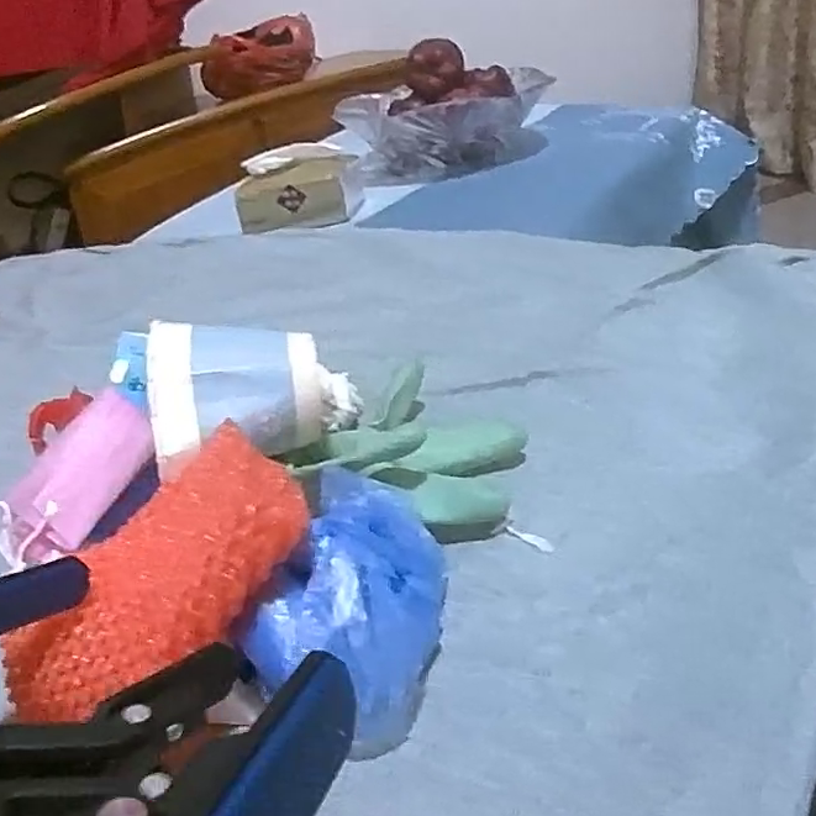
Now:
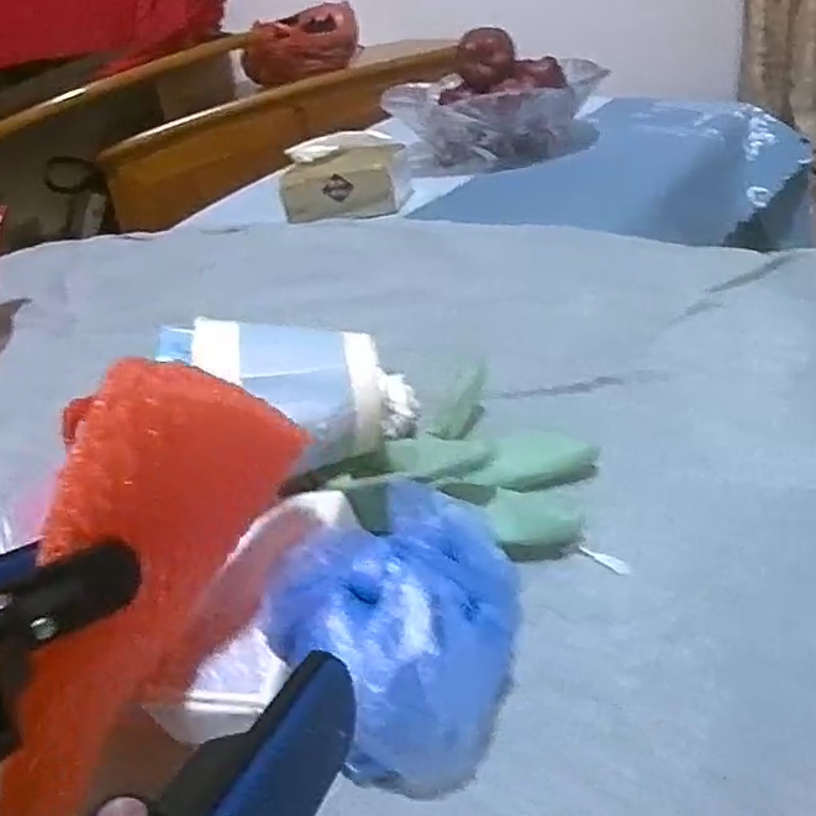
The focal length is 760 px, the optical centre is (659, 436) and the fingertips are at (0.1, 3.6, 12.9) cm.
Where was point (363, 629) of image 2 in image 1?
[298, 600]
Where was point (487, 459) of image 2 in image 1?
[414, 444]
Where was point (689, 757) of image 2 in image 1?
[607, 718]
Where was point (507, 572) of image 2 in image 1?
[433, 549]
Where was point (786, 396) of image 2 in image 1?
[714, 386]
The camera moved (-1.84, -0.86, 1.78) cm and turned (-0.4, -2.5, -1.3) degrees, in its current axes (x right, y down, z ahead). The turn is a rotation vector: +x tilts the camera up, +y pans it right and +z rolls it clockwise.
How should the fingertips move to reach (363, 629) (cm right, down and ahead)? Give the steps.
Match in image 1: (298, 600)
Lens distortion: noticeable, but triangulation still works here
Corrected for the turn = (298, 600) rotated by (0.4, 2.5, 1.3) degrees = (335, 584)
Parallax in y = 584 − 629 = -45 px
Pixels from centre = 584 − 436 = 148 px
Depth = (focal length × move down − pixels from centre × move ahead) / parallax = (760 × (-0.86) − 148 × 1.78) / (-45) = (-653.6 − 263.44) / (-45) = -917.04 / (-45) = 20.4 cm
Right of the camera ≈ -8.6 cm
Down from the camera ≈ 5.6 cm
Offset = (right, down, depth) − fingertips = (-8.6, 5.6, 20.4) − (0.1, 3.6, 12.9) = (-8.7, 2.0, 7.5) cm
Is that point where the fingertips would close? no
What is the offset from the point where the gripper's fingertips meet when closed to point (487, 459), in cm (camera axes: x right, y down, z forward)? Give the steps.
Match in image 1: (414, 444)
Lens distortion: too large to triangulate
Depth ≈ 31.4 cm
Right of the camera = (x − centre x) × depth / focal length = (487 − 659) × 31.4 / 760 = -7.1 cm
Down from the camera = (y − centre y) × depth / focal length = (459 − 436) × 31.4 / 760 = 1.0 cm
Offset = (right, down, depth) − fingertips = (-7.1, 1.0, 31.4) − (0.1, 3.6, 12.9) = (-7.2, -2.6, 18.5) cm
Is that point where the fingertips would close? no
